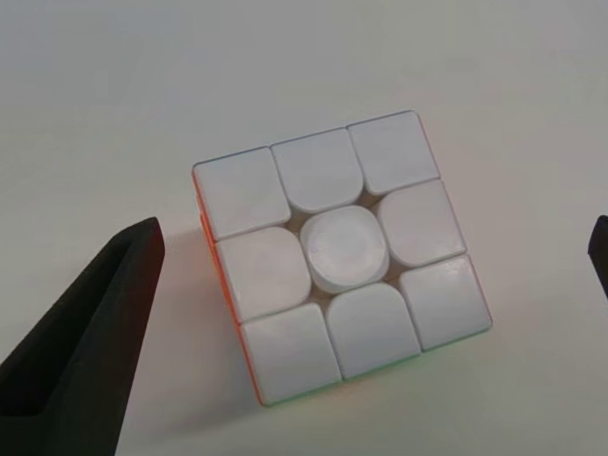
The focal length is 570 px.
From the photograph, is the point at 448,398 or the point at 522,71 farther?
the point at 522,71

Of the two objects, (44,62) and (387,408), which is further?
(44,62)

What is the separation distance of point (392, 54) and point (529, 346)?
0.369 feet

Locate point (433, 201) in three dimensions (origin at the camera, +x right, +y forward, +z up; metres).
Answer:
(0.030, 0.131, 0.006)

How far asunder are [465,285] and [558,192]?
0.092 metres

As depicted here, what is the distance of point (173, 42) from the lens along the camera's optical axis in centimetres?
19.8

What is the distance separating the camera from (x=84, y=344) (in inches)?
3.33

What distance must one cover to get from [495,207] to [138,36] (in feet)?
0.442

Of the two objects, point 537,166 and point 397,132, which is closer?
point 397,132

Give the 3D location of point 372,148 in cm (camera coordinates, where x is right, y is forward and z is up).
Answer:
(1.6, 13.3, 1.8)

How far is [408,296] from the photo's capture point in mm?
125

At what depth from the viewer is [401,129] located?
0.135m

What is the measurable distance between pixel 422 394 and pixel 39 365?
0.122 meters

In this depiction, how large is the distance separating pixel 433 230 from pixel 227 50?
0.109 meters

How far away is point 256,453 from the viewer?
0.165 m

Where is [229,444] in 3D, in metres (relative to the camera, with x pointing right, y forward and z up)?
(-0.022, 0.166, -0.064)

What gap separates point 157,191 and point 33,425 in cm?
11.8

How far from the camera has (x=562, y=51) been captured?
0.698ft

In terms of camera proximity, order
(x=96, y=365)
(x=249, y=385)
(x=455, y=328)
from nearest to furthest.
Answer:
(x=96, y=365) < (x=455, y=328) < (x=249, y=385)

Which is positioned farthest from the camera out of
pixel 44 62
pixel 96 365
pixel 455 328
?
pixel 44 62

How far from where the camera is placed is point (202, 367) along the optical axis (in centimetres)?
17.1

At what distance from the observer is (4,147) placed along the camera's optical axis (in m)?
0.184

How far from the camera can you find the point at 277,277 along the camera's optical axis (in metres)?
0.123
